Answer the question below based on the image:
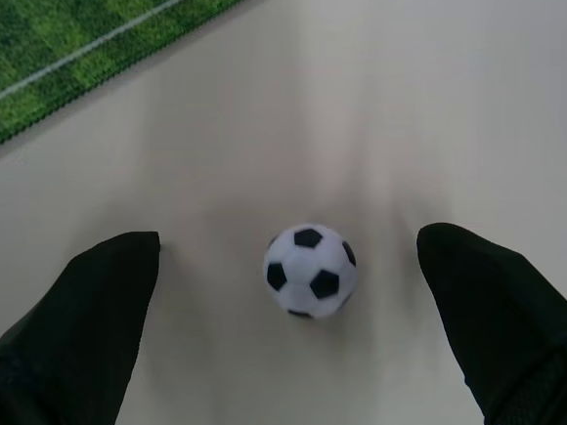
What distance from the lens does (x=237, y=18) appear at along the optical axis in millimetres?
126

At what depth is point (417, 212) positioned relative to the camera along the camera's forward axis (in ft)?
0.368

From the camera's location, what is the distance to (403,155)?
0.118 m

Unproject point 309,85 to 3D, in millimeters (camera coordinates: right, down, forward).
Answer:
(8, -40, 123)

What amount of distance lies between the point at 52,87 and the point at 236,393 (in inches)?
3.89

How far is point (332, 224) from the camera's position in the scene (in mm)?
108

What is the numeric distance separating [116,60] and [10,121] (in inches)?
1.36

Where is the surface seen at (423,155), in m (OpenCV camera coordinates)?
(0.043, -0.017, 0.119)

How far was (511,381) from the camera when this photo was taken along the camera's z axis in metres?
0.064

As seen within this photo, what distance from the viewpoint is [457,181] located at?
11.7cm

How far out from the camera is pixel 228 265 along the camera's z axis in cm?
10.2

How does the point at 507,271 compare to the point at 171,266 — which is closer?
the point at 507,271

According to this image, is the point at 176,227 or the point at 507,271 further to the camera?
the point at 176,227

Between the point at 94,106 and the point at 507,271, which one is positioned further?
the point at 94,106

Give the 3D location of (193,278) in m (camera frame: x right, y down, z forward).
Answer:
(-0.024, 0.017, 0.101)

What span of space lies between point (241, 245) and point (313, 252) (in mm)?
19

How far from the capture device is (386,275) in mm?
105

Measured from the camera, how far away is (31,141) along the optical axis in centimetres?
10.8

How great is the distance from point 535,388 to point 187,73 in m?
0.115

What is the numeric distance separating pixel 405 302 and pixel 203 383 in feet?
0.183
